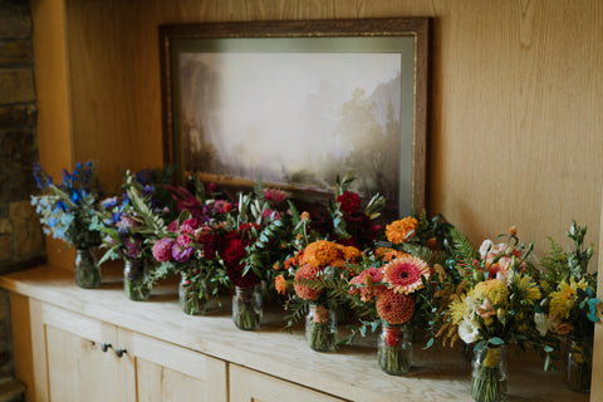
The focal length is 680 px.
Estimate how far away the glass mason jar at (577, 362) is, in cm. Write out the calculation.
Endpoints: (579, 340), (579, 392)
Physical size ≈ 12.6 cm
Apparent size = 392 - 340 = 52 px
Distance = focal length × physical size / apparent size = 680 × 12.6 / 52 = 164.8 cm
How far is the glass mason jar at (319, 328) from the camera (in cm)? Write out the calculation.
Endpoints: (321, 305), (321, 352)
Physical size ≈ 12.9 cm
Apparent size = 352 - 305 = 47 px
Distance = focal length × physical size / apparent size = 680 × 12.9 / 47 = 186.6 cm
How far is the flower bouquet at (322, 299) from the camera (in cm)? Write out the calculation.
Endpoints: (336, 242), (310, 348)
Physical size ≈ 29.2 cm
Apparent size = √((336 - 310)² + (348 - 242)²) = 109 px
Distance = focal length × physical size / apparent size = 680 × 29.2 / 109 = 182.2 cm
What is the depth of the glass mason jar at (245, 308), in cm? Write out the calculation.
Endpoints: (247, 288), (247, 330)
Physical size ≈ 12.7 cm
Apparent size = 330 - 288 = 42 px
Distance = focal length × physical size / apparent size = 680 × 12.7 / 42 = 205.6 cm
